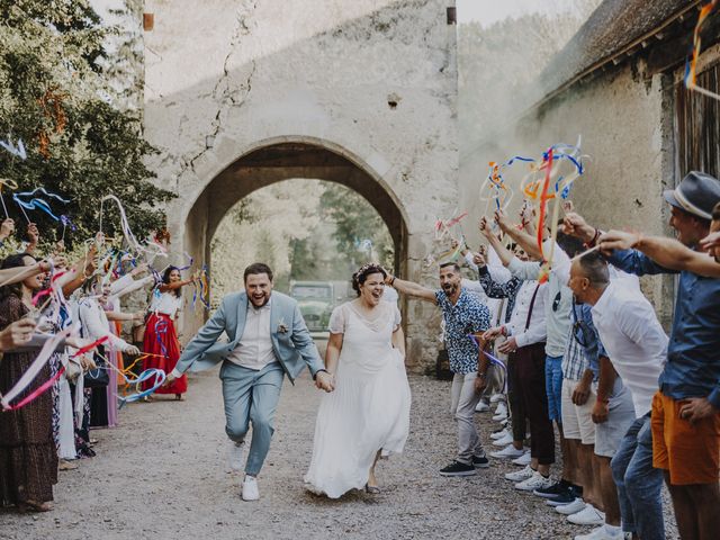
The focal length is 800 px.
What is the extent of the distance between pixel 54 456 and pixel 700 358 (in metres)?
4.70

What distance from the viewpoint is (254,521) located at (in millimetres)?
5586

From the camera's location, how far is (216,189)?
19891 mm

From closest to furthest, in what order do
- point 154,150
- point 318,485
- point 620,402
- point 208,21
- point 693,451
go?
point 693,451 → point 620,402 → point 318,485 → point 154,150 → point 208,21

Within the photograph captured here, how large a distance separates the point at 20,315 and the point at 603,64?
35.3 feet

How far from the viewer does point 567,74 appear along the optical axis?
15766mm

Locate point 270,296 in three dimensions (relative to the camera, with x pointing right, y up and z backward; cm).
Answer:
(-74, -22, -662)

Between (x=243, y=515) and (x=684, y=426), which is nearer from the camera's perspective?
(x=684, y=426)

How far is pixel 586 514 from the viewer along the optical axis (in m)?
5.48

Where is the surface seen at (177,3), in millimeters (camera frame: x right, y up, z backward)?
(-3309, 4816, -14477)

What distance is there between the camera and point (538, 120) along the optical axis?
17.9 metres

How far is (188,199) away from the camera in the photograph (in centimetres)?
1440

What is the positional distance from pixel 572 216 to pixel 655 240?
2.26ft

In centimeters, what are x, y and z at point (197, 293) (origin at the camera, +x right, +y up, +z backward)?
(-317, -45, -1559)

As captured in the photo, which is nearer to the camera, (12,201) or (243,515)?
(243,515)

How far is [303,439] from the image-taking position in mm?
8758

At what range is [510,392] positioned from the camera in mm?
7719

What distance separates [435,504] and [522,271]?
1.87 metres

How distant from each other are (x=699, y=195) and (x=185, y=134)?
1193 centimetres

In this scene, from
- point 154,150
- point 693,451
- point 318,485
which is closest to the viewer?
point 693,451

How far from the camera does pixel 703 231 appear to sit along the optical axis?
12.0ft

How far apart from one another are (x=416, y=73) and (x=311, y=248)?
34675mm

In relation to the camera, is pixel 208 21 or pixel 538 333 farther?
pixel 208 21
